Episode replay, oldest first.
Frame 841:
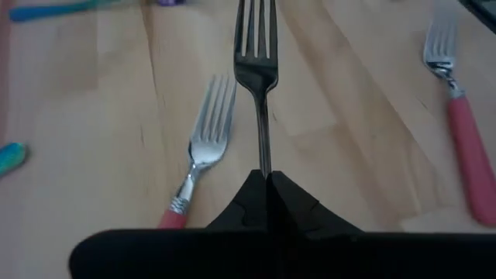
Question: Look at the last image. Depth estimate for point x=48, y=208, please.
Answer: The camera sees point x=48, y=208 at a depth of 16.0cm.

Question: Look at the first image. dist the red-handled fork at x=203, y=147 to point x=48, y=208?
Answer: The real-world distance between the red-handled fork at x=203, y=147 and point x=48, y=208 is approximately 10.6cm.

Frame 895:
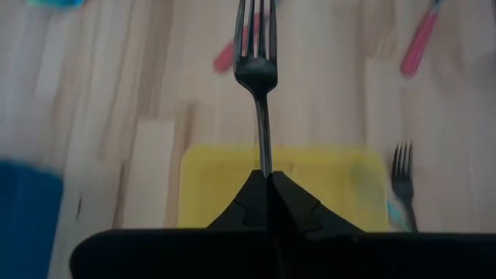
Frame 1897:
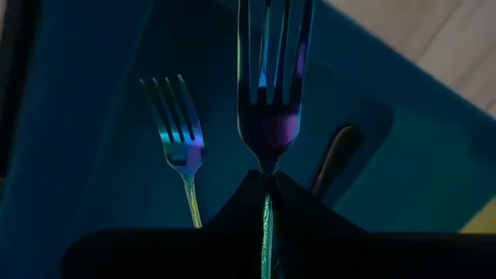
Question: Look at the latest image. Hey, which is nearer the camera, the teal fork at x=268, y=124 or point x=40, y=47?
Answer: The nearer to the camera, of the teal fork at x=268, y=124 and point x=40, y=47, is the teal fork at x=268, y=124.

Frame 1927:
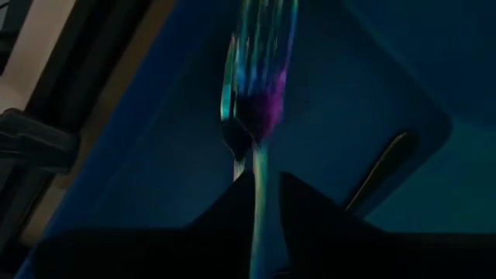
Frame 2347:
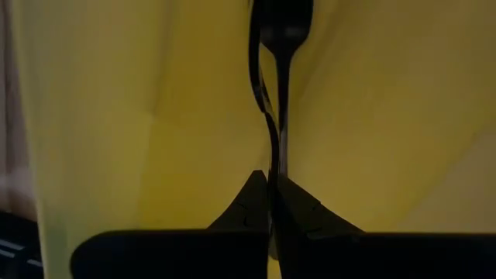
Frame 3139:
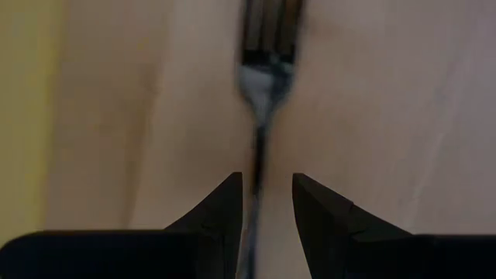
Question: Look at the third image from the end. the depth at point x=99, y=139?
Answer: The distance from the camera to point x=99, y=139 comes out to 13.7cm.

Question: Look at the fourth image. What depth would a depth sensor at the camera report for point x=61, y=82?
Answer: The distance from the camera to point x=61, y=82 is 11.9cm.

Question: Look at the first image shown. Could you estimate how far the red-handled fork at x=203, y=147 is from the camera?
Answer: In camera coordinates, the red-handled fork at x=203, y=147 has a depth of 18.1cm.

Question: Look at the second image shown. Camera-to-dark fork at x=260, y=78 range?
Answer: The distance between the lens and the dark fork at x=260, y=78 is 11.9cm.

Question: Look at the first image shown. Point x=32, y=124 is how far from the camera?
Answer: Point x=32, y=124 is at a depth of 18.9cm.

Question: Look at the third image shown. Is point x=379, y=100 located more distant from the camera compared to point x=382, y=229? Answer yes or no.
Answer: no

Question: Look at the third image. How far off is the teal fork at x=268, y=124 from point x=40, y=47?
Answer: A string stretched from point x=40, y=47 to the teal fork at x=268, y=124 would measure 11.9cm.

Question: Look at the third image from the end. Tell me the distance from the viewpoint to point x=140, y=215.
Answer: In camera coordinates, point x=140, y=215 has a depth of 16.6cm.

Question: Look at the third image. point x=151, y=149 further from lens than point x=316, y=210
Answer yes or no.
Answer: yes

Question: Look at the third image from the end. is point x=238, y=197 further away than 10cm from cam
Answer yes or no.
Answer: no

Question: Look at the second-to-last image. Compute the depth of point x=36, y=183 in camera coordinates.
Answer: Along the camera's viewing axis, point x=36, y=183 is 17.8cm out.

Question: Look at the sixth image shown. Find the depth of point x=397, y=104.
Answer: Point x=397, y=104 has a depth from the camera of 12.4cm.

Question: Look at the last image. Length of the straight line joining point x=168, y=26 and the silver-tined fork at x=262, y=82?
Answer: The silver-tined fork at x=262, y=82 lies at a distance from point x=168, y=26 of about 4.7cm.

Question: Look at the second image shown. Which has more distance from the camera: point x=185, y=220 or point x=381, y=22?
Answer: Ranking point x=381, y=22 and point x=185, y=220 by depth, the farther comes out as point x=381, y=22.

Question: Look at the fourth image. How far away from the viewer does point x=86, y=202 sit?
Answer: The distance from the camera to point x=86, y=202 is 15.6cm.

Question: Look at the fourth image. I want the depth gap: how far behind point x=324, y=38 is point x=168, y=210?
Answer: The additional distance from the camera to point x=168, y=210, beyond point x=324, y=38, is 3.4cm.

